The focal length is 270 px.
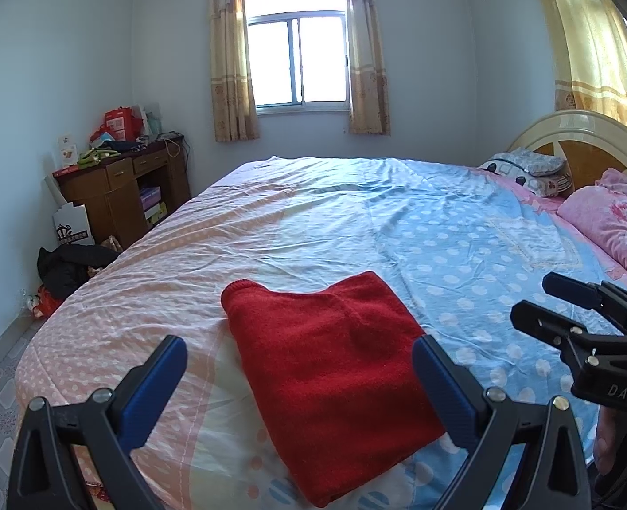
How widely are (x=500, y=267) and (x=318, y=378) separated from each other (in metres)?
0.463

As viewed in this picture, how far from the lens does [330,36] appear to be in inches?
70.88

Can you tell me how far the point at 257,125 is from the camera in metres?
2.116

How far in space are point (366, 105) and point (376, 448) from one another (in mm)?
2264

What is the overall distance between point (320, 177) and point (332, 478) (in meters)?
1.035

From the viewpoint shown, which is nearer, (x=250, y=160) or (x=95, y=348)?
(x=95, y=348)

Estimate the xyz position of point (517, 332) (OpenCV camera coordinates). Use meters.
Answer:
(0.303, 0.111, 0.304)

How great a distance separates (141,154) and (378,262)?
1.903 meters

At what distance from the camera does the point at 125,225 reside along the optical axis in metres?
1.485

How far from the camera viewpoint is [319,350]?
0.216 meters

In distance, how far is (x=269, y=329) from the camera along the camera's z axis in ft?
0.778

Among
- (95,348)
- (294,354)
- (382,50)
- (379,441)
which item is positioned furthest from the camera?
(382,50)

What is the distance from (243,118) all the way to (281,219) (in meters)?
1.797

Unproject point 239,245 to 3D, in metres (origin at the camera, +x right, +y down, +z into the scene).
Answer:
(-0.155, -0.021, 0.552)

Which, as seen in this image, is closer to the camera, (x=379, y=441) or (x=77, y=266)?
(x=379, y=441)

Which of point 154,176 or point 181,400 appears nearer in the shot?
point 181,400

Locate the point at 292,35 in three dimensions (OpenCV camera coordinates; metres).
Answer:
(-0.144, -1.914, 1.793)

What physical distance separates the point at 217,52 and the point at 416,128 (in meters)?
1.827

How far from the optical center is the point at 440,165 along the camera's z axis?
1.435 meters

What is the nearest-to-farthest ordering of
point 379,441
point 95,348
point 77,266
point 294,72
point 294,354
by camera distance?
1. point 379,441
2. point 294,354
3. point 95,348
4. point 77,266
5. point 294,72

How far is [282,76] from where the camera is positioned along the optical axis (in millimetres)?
1999

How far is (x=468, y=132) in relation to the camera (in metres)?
1.990

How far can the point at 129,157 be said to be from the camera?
4.754 feet
